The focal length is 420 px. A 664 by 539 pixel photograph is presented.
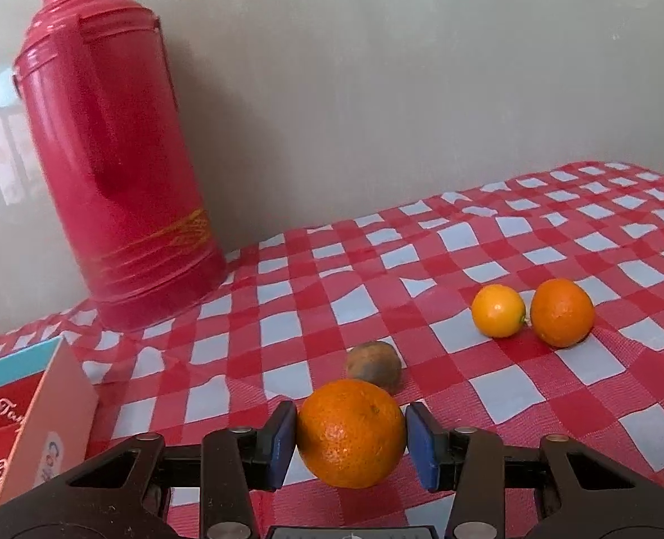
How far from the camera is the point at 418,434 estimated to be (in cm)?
11.4

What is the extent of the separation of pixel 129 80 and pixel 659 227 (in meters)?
0.485

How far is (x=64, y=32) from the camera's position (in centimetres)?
22.1

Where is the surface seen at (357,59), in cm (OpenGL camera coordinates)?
(2.7, 24.1, -43.9)

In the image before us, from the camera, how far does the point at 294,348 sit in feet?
0.900

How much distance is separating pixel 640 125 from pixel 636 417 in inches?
22.82

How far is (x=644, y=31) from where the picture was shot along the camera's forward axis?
0.446 m

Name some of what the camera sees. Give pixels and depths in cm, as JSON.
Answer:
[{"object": "large orange", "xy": [351, 433], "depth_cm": 12.5}, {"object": "brown fruit", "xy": [374, 365], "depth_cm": 20.4}, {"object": "small yellow-orange citrus", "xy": [497, 310], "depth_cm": 22.4}, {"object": "open cardboard box", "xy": [52, 428], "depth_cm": 18.6}, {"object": "tall red thermos flask", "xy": [120, 168], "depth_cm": 30.3}, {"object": "checked tablecloth", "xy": [550, 258], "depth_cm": 30.0}]

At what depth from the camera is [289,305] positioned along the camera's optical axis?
32.8 centimetres

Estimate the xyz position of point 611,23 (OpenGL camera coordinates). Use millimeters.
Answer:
(404, 382, -441)

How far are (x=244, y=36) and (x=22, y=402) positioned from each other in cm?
41.8

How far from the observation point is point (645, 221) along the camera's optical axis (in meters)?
0.319

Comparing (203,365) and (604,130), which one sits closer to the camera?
(203,365)

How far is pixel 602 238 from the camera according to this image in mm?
311

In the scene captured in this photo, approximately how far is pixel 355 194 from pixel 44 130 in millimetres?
348

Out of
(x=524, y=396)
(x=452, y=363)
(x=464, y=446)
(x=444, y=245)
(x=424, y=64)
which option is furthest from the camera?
(x=424, y=64)

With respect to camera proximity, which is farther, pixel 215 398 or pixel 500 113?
pixel 500 113

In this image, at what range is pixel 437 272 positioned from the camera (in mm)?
319
